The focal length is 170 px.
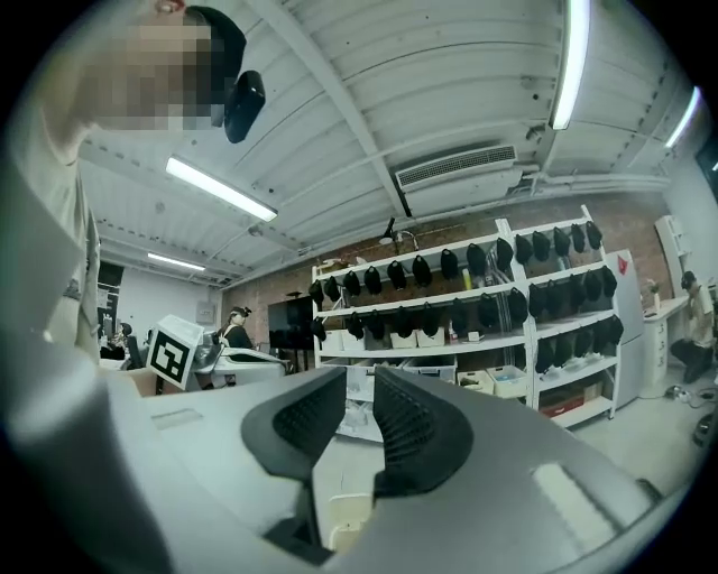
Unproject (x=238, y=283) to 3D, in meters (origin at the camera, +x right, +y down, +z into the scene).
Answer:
(-3.372, -0.081, 3.967)

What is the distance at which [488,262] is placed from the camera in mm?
1611

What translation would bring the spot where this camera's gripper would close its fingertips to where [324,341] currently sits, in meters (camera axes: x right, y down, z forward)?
(-0.404, 0.539, 1.628)

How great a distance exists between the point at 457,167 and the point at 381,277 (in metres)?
1.45

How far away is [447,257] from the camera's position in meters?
1.27

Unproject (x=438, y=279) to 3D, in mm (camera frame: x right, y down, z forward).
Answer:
(877, -74, 1888)

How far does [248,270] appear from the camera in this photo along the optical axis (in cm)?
403.3

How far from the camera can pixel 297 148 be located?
4.170ft

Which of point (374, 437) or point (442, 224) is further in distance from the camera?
point (442, 224)

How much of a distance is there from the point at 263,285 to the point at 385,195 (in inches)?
127.95

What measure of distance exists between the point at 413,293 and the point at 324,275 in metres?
1.06

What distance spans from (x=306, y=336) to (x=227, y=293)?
4430 millimetres

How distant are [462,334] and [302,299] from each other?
1925 millimetres

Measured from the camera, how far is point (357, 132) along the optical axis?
3.443ft

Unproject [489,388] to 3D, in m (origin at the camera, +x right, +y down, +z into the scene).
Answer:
(0.887, 0.721, 0.916)

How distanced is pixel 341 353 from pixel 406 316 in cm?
76.8

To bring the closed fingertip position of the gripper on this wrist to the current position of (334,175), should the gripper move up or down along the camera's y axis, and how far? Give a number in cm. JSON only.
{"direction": "up", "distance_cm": 109.8}

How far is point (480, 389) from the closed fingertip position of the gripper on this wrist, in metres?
1.36

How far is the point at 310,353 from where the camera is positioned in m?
2.43

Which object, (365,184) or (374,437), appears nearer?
(374,437)

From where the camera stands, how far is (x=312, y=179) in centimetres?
168.2

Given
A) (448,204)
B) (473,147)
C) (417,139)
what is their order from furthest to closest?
(448,204), (473,147), (417,139)

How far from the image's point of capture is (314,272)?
6.406 feet

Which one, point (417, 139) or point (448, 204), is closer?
point (417, 139)

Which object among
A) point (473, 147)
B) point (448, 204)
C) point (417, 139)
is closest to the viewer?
point (417, 139)

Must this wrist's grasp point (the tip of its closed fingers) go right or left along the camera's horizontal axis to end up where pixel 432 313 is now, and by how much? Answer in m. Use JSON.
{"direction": "right", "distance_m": 0.545}

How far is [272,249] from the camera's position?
127.70 inches
